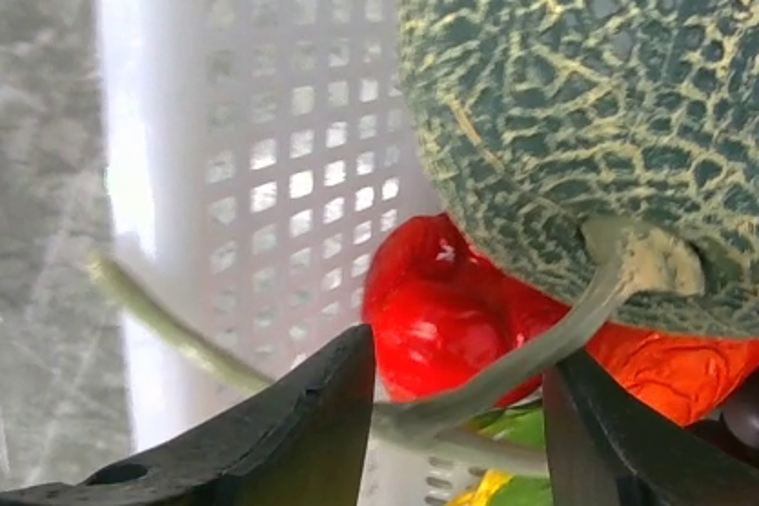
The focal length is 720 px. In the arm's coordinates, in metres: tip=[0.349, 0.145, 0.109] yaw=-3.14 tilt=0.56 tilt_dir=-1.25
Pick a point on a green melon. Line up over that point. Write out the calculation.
Green melon: pixel (739, 62)
Where the gripper would land: (454, 345)
Offset right in the image ≈ 0.046 m
Offset up in the image ≈ 0.061 m
Image right, in the arm's axes = (cos(yaw), sin(yaw)) = (cos(-3.14), sin(-3.14)) = (-1.000, -0.002)
Image up, in the arm's axes = (-sin(yaw), cos(yaw)) = (0.002, -1.000)
Move = offset right × image right + offset up × image up = 0.046 × (-1.000, -0.002) + 0.061 × (0.002, -1.000) = (-0.046, -0.061) m
New position = tip + move = (0.349, 0.145) + (-0.046, -0.061) = (0.303, 0.084) m
Distance to move = √((-0.046)² + (-0.061)²) = 0.076 m
Lined up before the move (within 0.02 m)? 0.076 ≥ 0.02, so no
